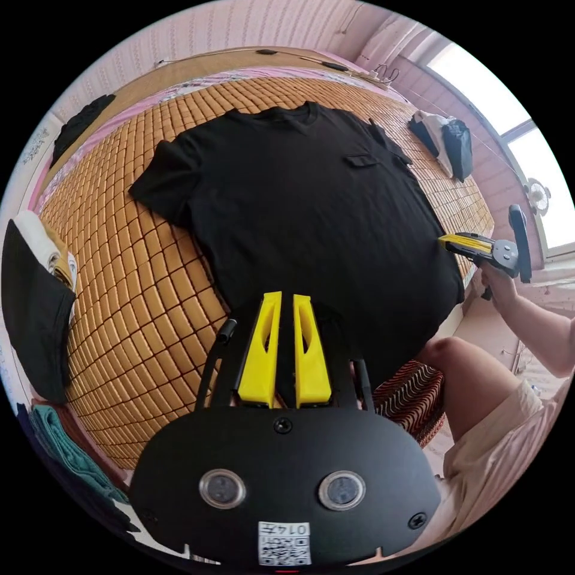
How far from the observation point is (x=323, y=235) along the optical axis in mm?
250

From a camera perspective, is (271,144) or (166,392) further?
(271,144)

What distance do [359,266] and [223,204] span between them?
0.770 ft

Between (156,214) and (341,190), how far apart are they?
1.061 ft

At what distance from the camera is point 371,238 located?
267 mm

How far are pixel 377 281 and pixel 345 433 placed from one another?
26.2 centimetres

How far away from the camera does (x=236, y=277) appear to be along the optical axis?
221mm

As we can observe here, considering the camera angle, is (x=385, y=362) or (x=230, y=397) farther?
(x=385, y=362)

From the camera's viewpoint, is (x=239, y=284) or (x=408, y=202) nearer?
(x=239, y=284)

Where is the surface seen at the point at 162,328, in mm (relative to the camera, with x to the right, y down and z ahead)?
(-179, 50, 194)

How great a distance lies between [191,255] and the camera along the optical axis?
211mm

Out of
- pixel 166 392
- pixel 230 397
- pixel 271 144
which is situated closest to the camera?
pixel 230 397

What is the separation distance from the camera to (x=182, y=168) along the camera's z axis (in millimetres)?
207

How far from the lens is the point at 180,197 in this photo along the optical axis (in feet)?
0.685

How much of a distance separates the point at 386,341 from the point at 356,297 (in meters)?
0.101

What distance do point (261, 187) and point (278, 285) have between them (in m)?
0.163

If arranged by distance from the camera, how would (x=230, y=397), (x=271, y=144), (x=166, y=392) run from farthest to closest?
(x=271, y=144)
(x=166, y=392)
(x=230, y=397)

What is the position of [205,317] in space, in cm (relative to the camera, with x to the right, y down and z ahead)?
(-11.3, 3.3, 20.8)

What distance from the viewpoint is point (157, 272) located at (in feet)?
0.653

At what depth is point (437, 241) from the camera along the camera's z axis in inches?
11.94

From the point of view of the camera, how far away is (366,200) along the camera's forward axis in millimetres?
276

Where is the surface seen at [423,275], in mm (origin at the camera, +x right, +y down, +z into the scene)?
(279, -37, 285)
